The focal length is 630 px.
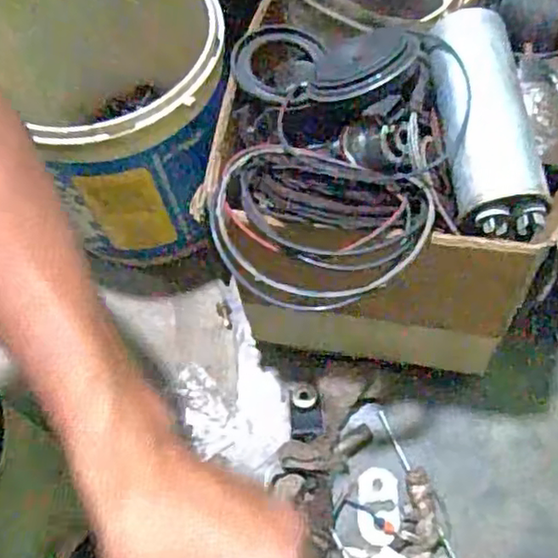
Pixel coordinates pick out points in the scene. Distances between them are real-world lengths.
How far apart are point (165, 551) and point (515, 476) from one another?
31.0 centimetres

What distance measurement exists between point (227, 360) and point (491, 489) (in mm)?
233

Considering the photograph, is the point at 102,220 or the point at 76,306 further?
the point at 102,220

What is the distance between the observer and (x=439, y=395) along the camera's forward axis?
1.657ft

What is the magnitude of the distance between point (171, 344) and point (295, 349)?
4.10 inches

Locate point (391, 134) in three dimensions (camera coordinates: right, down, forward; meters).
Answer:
(0.065, -0.084, 0.359)

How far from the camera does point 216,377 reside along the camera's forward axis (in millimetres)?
535

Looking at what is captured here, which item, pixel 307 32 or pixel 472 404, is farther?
pixel 472 404

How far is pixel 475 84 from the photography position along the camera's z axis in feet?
1.160

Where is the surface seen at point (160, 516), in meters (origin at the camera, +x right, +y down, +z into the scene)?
(-0.051, 0.102, 0.283)

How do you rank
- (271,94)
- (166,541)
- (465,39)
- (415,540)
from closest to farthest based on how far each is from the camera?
(166,541) → (465,39) → (271,94) → (415,540)

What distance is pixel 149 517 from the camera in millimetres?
283

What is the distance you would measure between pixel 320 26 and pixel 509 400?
12.53 inches

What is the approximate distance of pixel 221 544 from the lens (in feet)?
0.908

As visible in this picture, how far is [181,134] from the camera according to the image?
0.444 m

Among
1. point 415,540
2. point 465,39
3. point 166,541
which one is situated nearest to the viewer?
point 166,541

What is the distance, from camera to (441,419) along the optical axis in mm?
501

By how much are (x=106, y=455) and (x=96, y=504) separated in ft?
0.068

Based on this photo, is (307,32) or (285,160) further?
(307,32)

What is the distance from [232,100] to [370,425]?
0.890 ft

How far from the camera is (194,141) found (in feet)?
1.481

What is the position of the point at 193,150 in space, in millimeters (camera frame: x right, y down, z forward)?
(-61, -93, 456)

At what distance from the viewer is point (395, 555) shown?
0.468m
